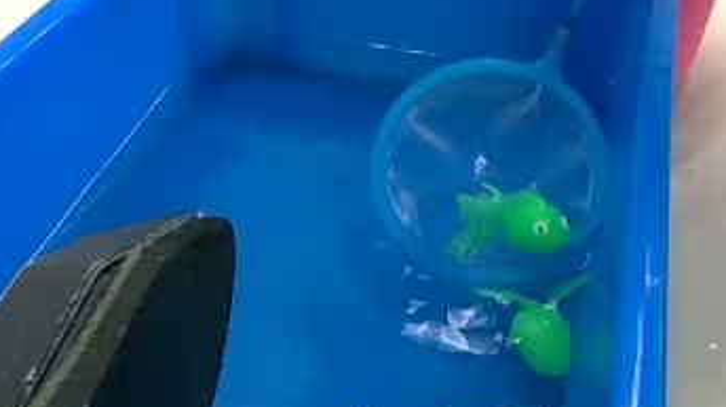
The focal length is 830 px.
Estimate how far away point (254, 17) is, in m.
0.329
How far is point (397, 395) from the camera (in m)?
0.232
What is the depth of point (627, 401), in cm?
16.2
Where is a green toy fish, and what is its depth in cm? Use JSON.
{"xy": [522, 218], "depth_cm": 25.5}
